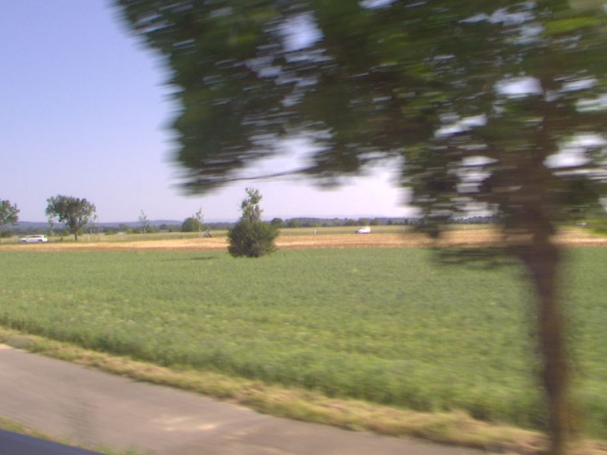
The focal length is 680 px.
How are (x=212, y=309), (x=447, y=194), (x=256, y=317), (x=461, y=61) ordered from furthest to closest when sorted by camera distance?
1. (x=212, y=309)
2. (x=256, y=317)
3. (x=447, y=194)
4. (x=461, y=61)

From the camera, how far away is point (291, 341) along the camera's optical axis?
17436 millimetres

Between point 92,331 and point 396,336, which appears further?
point 92,331

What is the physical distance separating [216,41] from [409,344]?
1344 centimetres

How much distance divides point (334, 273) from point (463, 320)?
18754 millimetres

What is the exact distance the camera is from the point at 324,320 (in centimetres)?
2050

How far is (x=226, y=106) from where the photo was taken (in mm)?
3774

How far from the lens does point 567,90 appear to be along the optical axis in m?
5.09

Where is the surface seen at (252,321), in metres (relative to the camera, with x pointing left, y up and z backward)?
(1.57, -2.83, -21.29)

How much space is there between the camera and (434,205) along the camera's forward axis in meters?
5.93

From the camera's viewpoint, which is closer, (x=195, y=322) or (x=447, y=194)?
(x=447, y=194)

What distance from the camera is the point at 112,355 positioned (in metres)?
17.9

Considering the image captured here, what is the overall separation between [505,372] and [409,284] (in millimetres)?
18204

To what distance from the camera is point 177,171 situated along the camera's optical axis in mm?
4022

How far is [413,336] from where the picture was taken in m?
17.3

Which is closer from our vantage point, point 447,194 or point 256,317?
point 447,194

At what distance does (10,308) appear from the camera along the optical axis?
25.8 metres

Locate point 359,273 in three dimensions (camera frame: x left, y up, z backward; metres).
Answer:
(-3.11, -2.44, -37.26)

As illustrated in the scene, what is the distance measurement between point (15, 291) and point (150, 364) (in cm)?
1997

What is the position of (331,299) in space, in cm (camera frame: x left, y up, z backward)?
(-109, -265, -2565)

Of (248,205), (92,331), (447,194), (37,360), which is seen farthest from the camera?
(248,205)

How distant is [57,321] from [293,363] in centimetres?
1088

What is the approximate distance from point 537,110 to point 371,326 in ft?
50.8
